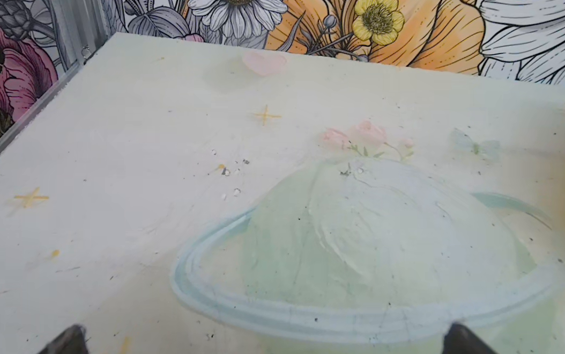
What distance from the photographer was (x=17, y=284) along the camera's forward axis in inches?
8.28

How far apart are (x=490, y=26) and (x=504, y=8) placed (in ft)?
0.069

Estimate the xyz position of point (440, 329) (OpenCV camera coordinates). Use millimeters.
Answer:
(90, 81, 219)

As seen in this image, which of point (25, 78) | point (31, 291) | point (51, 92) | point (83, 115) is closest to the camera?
point (31, 291)

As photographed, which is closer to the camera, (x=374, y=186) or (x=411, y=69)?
(x=374, y=186)

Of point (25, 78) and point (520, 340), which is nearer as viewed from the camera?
point (520, 340)

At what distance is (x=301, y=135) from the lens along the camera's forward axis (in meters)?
0.324

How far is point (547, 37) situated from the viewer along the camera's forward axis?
40.9 cm

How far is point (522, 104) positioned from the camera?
39.0cm

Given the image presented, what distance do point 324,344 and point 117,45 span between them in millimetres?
369

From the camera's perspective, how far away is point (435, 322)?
0.221 meters

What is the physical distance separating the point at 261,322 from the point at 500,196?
0.211 m

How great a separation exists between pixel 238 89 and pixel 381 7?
0.625 ft

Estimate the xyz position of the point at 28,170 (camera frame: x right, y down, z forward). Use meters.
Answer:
(-0.192, -0.005, 0.266)

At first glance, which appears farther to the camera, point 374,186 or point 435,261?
point 374,186

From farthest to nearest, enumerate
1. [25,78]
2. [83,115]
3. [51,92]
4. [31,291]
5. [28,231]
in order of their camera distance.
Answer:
[51,92] > [25,78] > [83,115] > [28,231] > [31,291]

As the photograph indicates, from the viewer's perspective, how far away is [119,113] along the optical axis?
12.66 inches

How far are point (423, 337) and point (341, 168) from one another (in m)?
0.129

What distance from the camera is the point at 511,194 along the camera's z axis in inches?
11.69

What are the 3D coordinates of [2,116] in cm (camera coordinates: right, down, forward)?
(-28.2, -5.8, 34.8)

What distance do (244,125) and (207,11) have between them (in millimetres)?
185

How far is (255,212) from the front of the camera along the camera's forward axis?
26.2 cm

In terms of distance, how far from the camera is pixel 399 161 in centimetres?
31.2
